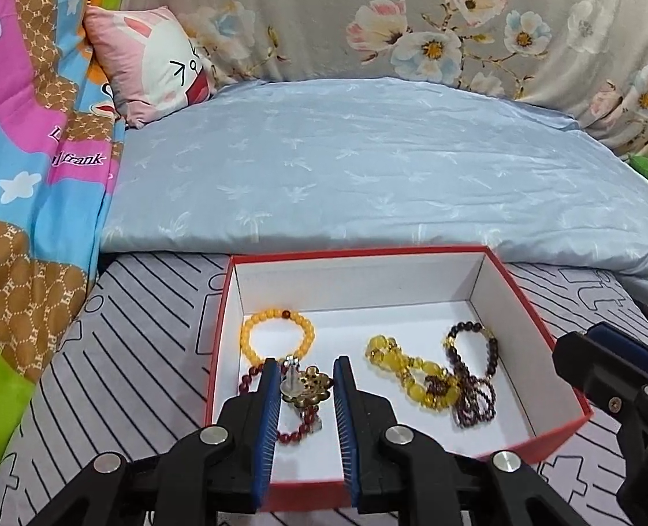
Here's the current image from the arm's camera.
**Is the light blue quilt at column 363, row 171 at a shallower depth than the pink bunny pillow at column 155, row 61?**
yes

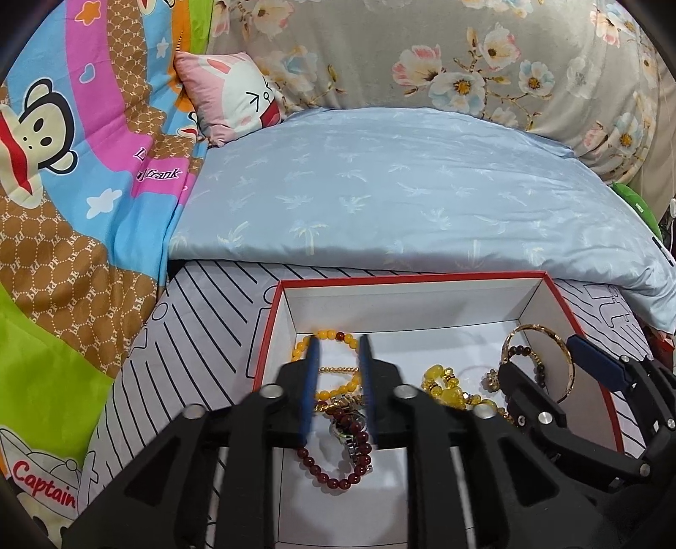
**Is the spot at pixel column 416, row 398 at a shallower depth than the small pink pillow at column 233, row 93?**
yes

